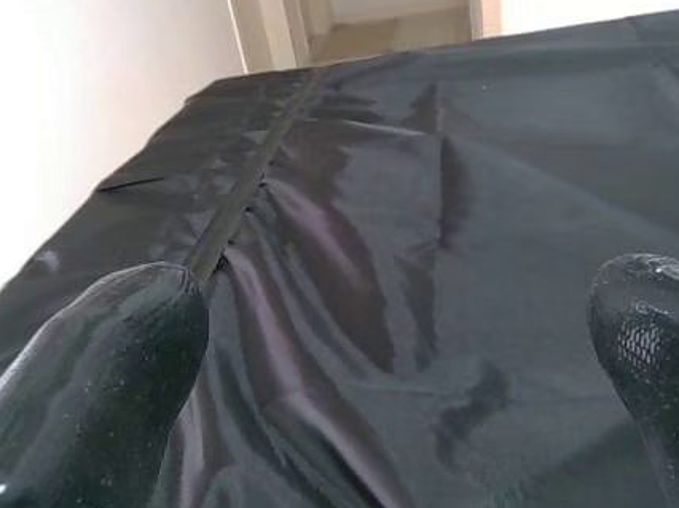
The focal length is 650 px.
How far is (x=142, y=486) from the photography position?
7.9 centimetres

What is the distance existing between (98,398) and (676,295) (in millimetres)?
69

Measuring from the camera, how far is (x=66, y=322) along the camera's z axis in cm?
7.8

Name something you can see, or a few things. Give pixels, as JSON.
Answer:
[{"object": "wrinkled cloth", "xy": [470, 215]}]

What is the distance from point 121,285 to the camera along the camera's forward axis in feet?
0.28

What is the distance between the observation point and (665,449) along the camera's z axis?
8.3 centimetres

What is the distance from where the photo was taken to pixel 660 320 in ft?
0.27

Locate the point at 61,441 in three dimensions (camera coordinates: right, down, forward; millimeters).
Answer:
(-27, 18, 63)

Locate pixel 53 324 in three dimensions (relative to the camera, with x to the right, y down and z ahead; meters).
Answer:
(-0.035, 0.009, 0.080)

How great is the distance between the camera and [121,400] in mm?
71

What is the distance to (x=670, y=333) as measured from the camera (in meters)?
0.08

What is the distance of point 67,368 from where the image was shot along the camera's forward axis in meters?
0.07
